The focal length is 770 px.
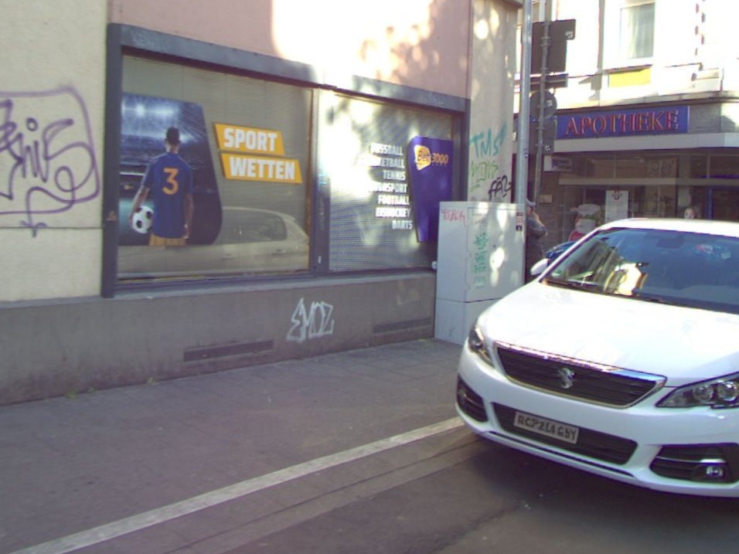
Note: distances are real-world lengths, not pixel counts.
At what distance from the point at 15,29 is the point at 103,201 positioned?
51.0 inches

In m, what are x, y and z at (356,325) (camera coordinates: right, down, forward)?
(-0.14, 0.45, 7.60)

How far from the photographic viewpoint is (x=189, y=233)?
6078 millimetres

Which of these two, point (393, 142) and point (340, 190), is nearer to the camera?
point (340, 190)

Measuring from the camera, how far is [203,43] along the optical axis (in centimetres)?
588

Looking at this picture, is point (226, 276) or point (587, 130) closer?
point (226, 276)

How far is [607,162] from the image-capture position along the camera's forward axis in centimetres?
2522

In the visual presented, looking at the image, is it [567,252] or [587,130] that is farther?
[587,130]

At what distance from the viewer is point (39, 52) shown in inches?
193

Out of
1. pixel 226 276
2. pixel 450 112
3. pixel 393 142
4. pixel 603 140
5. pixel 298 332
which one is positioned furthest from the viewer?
pixel 603 140

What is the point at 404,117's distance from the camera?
823cm

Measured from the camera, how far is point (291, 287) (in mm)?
6838

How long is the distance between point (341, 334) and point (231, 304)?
4.72 ft

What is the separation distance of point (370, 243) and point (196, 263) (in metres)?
2.27

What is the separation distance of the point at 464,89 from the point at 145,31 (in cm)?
433

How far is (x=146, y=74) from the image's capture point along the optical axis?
5.66 m

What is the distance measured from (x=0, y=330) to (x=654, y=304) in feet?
13.2

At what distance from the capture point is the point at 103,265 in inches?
213

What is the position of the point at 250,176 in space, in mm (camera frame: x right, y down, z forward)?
(-1029, -836, 6522)

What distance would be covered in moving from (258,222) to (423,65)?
279 centimetres

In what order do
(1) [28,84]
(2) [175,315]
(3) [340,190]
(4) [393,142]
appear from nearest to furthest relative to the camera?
(1) [28,84] < (2) [175,315] < (3) [340,190] < (4) [393,142]

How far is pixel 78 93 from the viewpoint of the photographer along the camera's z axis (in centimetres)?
518

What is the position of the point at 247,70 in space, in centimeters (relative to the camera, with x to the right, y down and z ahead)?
(-105, -171, 643)
